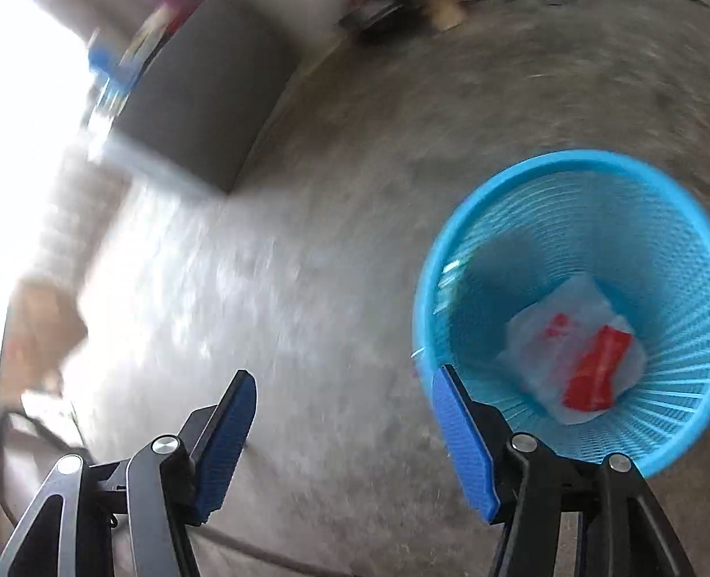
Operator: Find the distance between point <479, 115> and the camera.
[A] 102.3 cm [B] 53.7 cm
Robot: B
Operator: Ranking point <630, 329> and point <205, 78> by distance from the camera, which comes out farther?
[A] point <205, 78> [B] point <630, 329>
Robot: A
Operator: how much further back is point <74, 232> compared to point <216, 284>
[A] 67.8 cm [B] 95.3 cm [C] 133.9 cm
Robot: B
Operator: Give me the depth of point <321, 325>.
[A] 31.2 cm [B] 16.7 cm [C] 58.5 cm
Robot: C
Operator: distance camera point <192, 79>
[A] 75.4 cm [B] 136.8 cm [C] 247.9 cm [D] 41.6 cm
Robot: A
